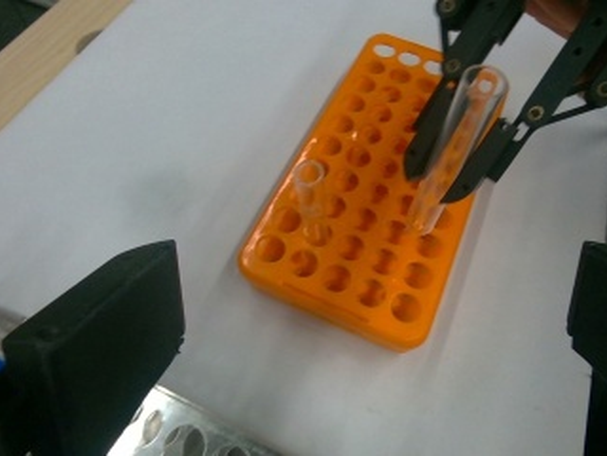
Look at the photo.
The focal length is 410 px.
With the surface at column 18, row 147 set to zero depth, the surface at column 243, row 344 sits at -3.2 in.
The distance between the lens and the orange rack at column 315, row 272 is 9.9 in.
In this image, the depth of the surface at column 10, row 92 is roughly 16.6 in.
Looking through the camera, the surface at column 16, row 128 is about 14.7 in away.
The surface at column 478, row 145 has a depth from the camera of 6.1 in.
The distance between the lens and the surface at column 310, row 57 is 15.9 in.
